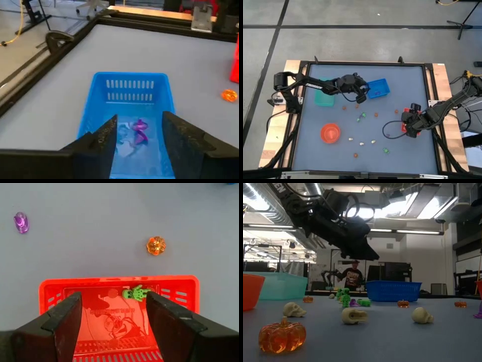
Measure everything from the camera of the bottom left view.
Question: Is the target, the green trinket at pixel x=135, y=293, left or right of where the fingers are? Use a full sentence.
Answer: To reach the green trinket at pixel x=135, y=293, the hand has to go right.

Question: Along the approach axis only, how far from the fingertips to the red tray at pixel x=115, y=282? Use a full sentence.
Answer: The approach-axis offset between the TCP and the red tray at pixel x=115, y=282 is 2.1 inches.

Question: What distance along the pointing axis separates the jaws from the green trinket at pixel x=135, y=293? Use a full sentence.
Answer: The green trinket at pixel x=135, y=293 lies ahead of the gripper tips, along the gripper axis, by 3.1 inches.

